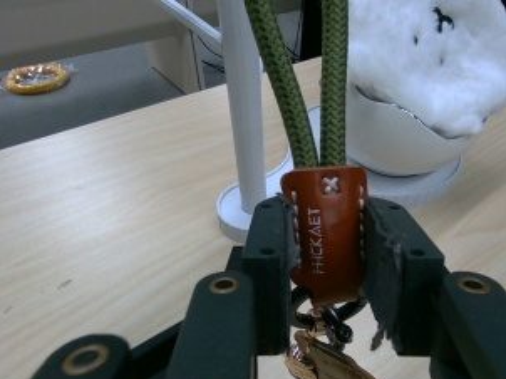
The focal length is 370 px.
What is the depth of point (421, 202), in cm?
30.7
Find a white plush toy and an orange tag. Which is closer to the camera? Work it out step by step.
White plush toy: at (431, 62), depth ≈ 26.2 cm
Orange tag: at (325, 190), depth ≈ 9.4 cm
Compare the depths: 9.4 < 26.2
Closer to the camera: orange tag
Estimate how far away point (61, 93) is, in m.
1.810
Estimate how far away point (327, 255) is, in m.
0.095
